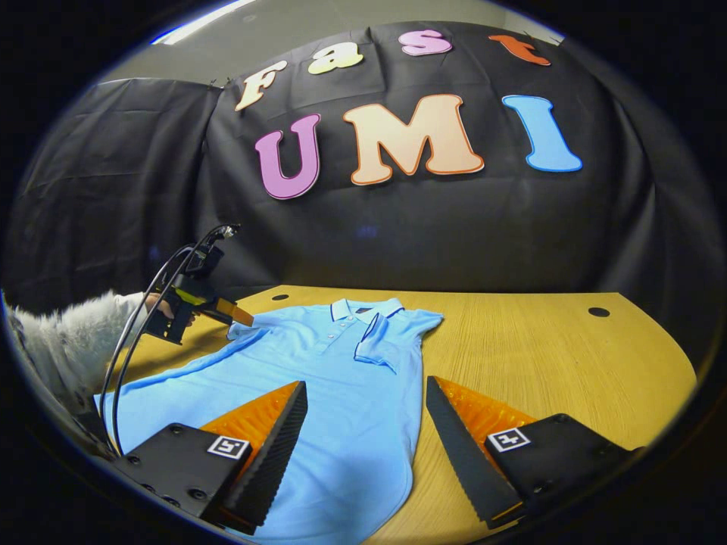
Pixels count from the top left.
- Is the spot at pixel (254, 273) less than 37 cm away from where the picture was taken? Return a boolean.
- false
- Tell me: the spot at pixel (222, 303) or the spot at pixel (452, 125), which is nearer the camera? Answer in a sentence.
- It's the spot at pixel (222, 303).
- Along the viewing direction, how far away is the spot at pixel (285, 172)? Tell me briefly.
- Estimated at 69.6 cm.
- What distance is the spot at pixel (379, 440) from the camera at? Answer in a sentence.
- It's about 18.3 cm away.
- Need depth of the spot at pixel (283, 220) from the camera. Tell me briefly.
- 75.6 cm from the camera.
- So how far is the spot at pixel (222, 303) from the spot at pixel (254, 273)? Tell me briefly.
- Looks like 52.5 cm.
